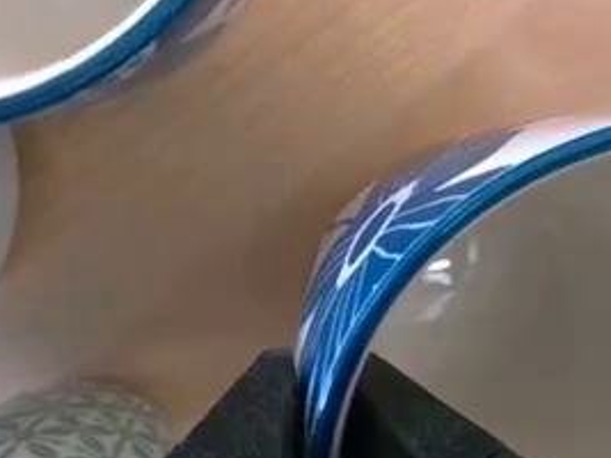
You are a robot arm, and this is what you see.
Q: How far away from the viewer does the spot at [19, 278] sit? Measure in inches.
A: approximately 8 in
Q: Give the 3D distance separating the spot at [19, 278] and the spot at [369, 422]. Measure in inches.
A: approximately 5 in
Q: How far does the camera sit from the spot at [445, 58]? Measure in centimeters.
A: approximately 18 cm
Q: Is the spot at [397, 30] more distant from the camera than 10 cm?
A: yes
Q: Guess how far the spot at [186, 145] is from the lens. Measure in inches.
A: approximately 7 in
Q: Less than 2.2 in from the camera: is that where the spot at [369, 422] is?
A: no
